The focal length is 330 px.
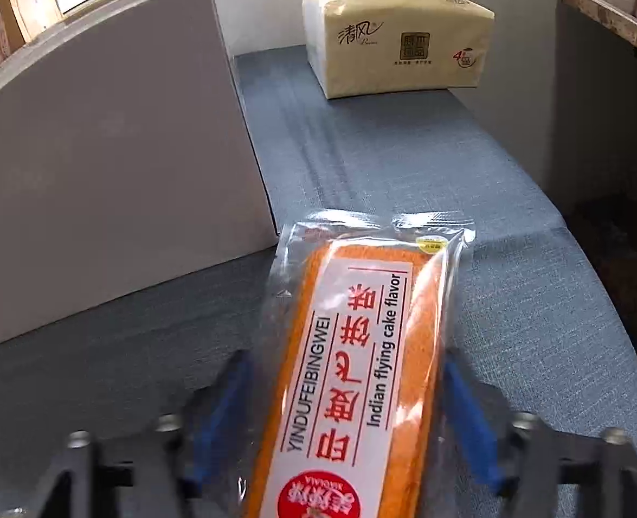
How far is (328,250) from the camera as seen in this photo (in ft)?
0.44

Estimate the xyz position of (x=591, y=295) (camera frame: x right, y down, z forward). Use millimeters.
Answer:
(138, 18, 127)

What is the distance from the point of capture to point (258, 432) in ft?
0.34

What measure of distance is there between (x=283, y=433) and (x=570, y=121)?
0.67 metres

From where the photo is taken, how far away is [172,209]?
12.2cm

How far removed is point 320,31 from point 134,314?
216 mm

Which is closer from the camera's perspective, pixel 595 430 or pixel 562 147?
pixel 595 430

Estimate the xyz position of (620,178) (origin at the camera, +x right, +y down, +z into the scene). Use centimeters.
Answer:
(81.7, -23.2, 61.1)

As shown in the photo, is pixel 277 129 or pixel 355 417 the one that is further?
pixel 277 129

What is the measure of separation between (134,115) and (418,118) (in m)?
0.19

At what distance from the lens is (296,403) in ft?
0.33

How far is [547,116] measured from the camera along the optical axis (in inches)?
17.28

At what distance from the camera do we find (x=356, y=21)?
0.18 metres

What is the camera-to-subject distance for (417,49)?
203mm

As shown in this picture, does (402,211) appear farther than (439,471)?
Yes

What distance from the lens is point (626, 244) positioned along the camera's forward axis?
67.9 centimetres

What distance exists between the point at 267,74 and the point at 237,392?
279mm

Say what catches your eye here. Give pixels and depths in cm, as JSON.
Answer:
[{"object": "orange flying-cake packet", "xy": [349, 399], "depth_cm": 10.0}, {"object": "tissue pack", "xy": [398, 41], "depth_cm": 19.7}, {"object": "box wall", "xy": [78, 187], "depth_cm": 9.7}]
